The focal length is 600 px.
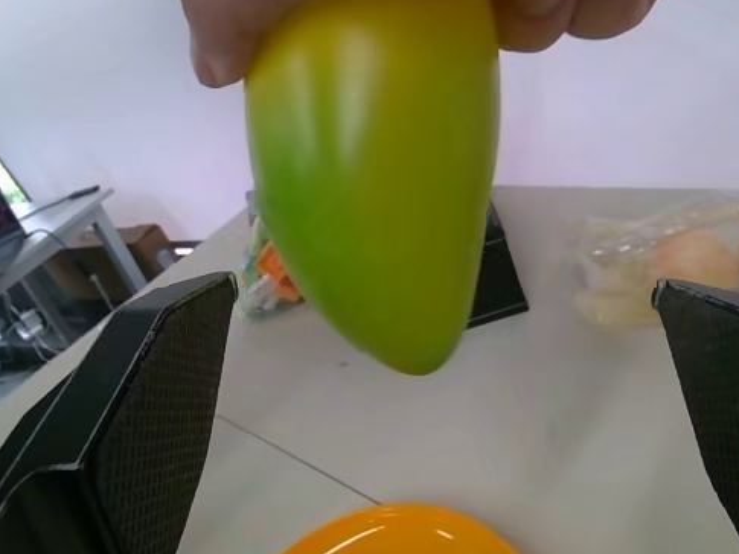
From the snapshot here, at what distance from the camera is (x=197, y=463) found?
0.273 feet

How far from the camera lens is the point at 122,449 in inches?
2.46

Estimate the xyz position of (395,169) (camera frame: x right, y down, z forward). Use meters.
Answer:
(0.004, -0.019, 0.105)

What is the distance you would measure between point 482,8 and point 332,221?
0.155 feet

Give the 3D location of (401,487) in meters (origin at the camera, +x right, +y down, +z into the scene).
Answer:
(0.021, 0.140, 0.405)

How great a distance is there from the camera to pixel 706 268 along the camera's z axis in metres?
0.444

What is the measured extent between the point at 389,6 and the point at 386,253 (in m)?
0.042

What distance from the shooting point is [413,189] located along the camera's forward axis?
0.107 m

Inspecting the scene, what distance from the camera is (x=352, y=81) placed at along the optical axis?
0.101 metres

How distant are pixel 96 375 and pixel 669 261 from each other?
46.9 centimetres

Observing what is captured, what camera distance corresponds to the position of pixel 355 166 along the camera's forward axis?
105 millimetres

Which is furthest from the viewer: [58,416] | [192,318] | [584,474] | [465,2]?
[584,474]

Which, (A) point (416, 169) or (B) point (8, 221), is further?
(B) point (8, 221)

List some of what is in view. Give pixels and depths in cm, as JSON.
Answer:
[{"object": "fruit", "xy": [380, 157], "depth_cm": 10.4}]

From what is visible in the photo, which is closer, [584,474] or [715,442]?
[715,442]

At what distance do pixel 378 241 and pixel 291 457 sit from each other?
0.392 m

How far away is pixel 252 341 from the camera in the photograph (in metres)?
0.609

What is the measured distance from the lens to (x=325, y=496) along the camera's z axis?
0.424m
